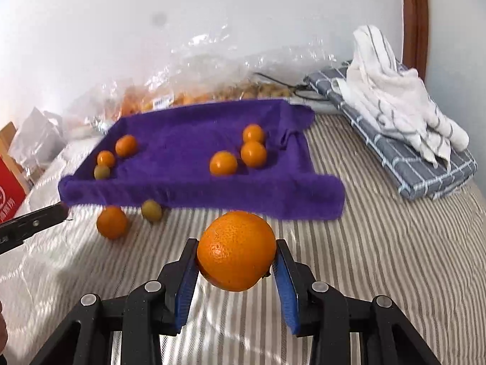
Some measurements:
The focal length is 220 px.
What's the actual width across the large orange @ x=236, y=248? -> It measures about 4.0 cm.
Could you estimate how far the grey checked cloth @ x=415, y=178 is from the camera? -> It's 19.6 cm away.
Quick one: depth of the large orange @ x=236, y=248? -> 9.5 cm, roughly.
The purple towel @ x=179, y=139 or the green fruit @ x=152, y=210, farther from camera? -> The purple towel is further away.
